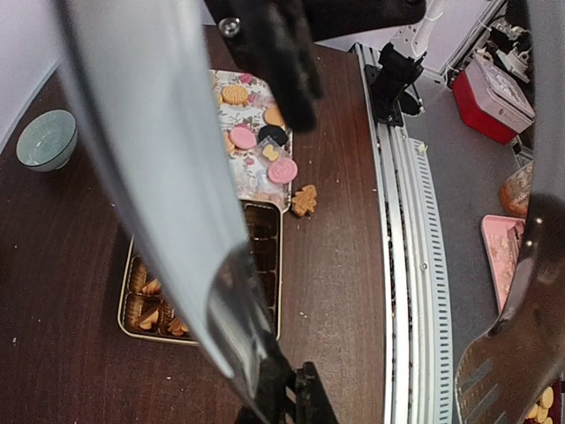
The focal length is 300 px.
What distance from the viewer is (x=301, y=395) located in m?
0.07

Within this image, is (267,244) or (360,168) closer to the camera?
(267,244)

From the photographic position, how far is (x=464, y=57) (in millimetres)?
660

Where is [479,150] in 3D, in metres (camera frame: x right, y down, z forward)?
(0.473, -0.176, 0.626)

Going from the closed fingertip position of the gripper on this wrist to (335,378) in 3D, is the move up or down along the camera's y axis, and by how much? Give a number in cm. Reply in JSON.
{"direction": "down", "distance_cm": 15.5}

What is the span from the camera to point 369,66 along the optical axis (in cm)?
64.1

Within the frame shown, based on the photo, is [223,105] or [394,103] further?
[394,103]

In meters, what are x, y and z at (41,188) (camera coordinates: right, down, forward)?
(-0.400, -0.052, 0.359)

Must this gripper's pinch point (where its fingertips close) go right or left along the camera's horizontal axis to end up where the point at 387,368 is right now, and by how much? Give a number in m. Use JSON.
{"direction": "right", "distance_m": 0.137}

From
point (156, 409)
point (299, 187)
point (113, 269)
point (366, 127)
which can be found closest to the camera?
point (156, 409)

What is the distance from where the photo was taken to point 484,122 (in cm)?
63.0

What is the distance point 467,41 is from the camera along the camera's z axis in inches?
24.22

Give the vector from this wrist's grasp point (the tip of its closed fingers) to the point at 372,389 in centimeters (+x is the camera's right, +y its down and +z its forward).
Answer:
(11.2, 17.9, 26.3)

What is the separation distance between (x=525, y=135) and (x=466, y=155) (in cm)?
36.0

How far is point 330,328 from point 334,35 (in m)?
0.36

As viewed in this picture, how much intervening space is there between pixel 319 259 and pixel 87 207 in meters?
0.35

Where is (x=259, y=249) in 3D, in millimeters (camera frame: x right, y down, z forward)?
(-38, 35, 365)

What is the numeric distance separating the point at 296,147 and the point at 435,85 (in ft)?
1.68

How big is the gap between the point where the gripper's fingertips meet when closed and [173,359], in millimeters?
294

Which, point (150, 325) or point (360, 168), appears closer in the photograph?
point (150, 325)

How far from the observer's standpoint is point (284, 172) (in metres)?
0.44

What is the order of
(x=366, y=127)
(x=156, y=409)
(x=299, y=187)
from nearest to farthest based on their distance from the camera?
(x=156, y=409) → (x=299, y=187) → (x=366, y=127)

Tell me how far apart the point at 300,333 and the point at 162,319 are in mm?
175

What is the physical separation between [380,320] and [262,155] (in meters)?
0.31

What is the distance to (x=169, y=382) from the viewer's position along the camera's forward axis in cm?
30.8

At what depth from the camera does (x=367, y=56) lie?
0.68 m

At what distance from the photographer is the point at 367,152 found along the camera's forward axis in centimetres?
52.6
